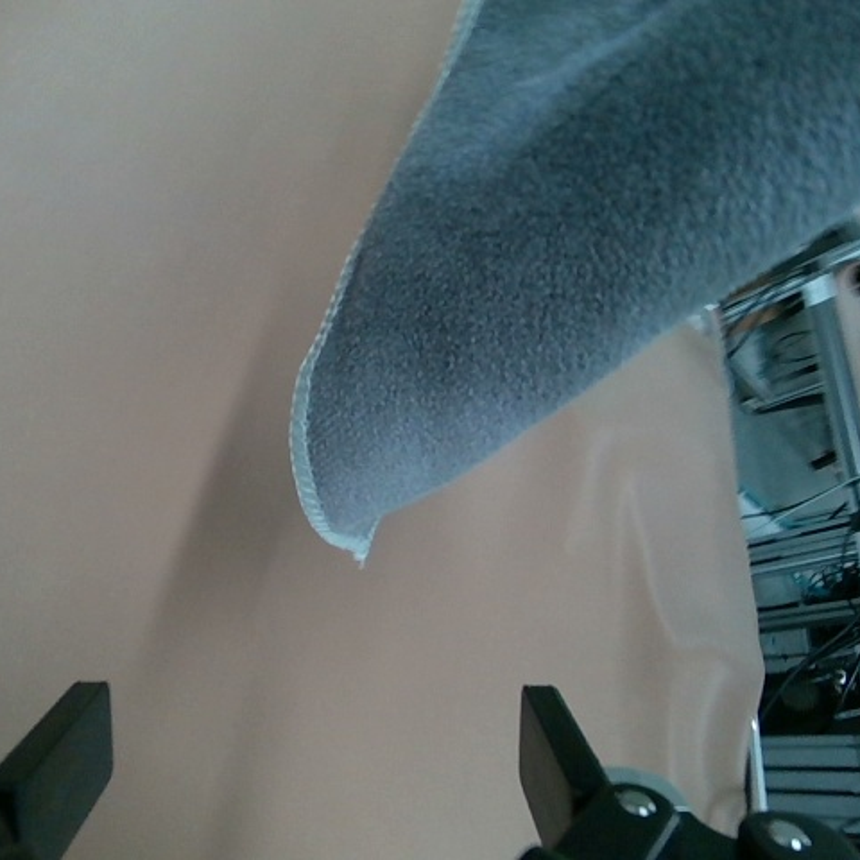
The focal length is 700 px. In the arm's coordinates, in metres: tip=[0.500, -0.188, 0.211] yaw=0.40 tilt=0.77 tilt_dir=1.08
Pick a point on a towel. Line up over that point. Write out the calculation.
Towel: at (613, 160)
Spot straight below the gripper: (71, 706)
Offset right in the image: about 0.033 m
Offset up in the image: about 0.122 m
Image right, in the arm's axes = (cos(yaw), sin(yaw)) = (cos(0.40), sin(0.40)) = (0.921, 0.389)
Image up, in the arm's axes = (-sin(yaw), cos(yaw)) = (-0.389, 0.921)
Move = offset right * image right + offset up * image up = 0.033 * (0.921, 0.389) + 0.122 * (-0.389, 0.921) = (-0.017, 0.125) m
Goal = tip + move = (0.500, -0.188) + (-0.017, 0.125) = (0.483, -0.063) m
Distance to move = sqrt((-0.017)^2 + 0.125^2) = 0.126 m
Lined up before the move (within 0.02 m)? 0.126 >= 0.02, so no
